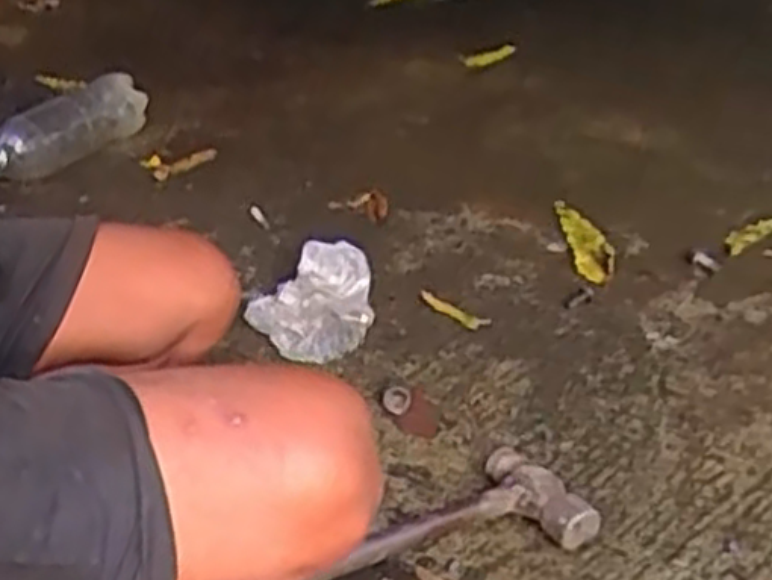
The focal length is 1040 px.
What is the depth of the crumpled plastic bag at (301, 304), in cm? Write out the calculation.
Edge pixels: (367, 258), (276, 350)
Real span ≈ 13.5 cm
Apparent span = sqrt((367 - 276)^2 + (350 - 258)^2) = 129 px
Depth = focal length * real span / apparent span = 1040 * 13.5 / 129 = 108.8 cm
